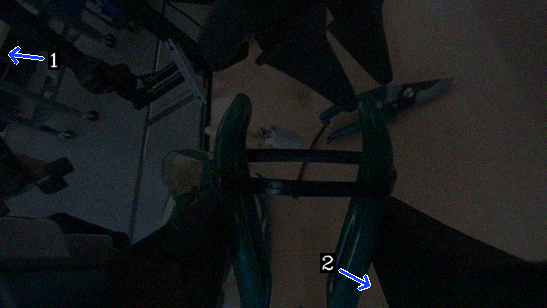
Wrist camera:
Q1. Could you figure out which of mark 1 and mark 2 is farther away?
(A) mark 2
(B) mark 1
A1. B

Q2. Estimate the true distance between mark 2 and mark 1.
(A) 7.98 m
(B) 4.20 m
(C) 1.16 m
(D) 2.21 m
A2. B

